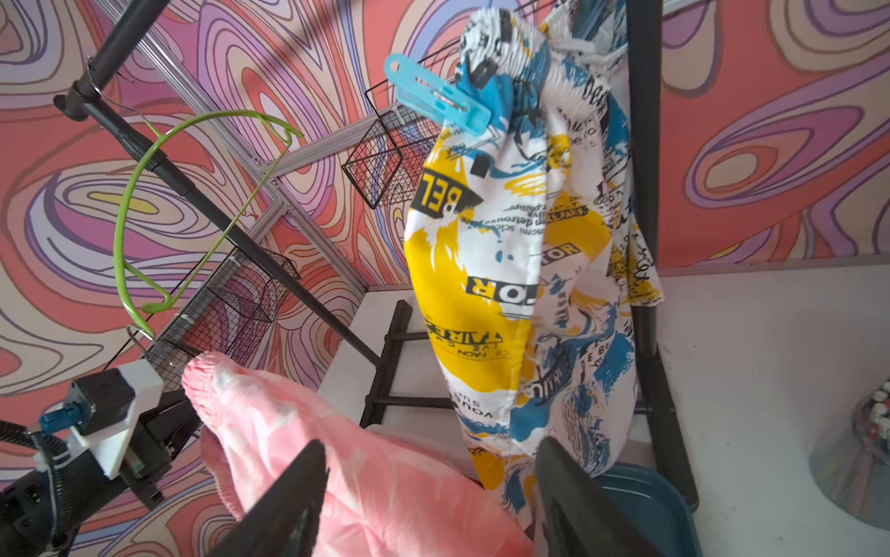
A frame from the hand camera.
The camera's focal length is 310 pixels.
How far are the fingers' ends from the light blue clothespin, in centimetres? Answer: approximately 13.9 centimeters
